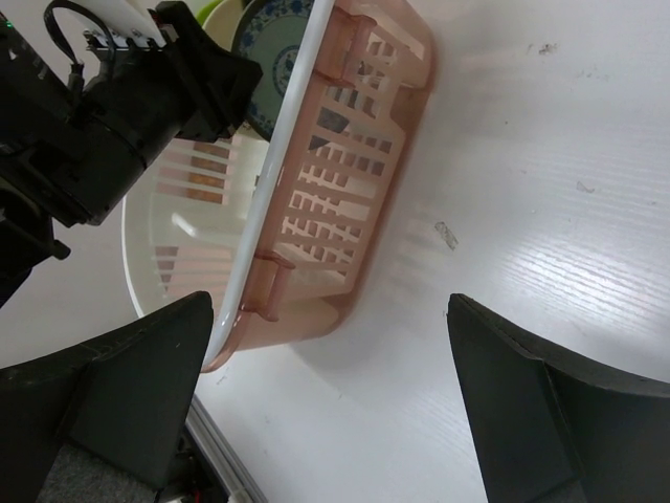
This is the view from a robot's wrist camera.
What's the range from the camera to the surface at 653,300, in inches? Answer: 10.1 in
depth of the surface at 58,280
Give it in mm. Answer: 687 mm
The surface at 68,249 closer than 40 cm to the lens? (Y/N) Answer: Y
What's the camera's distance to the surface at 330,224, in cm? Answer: 35.7 cm
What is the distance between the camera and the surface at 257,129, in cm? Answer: 41.3 cm
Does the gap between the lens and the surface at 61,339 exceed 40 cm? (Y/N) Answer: Y
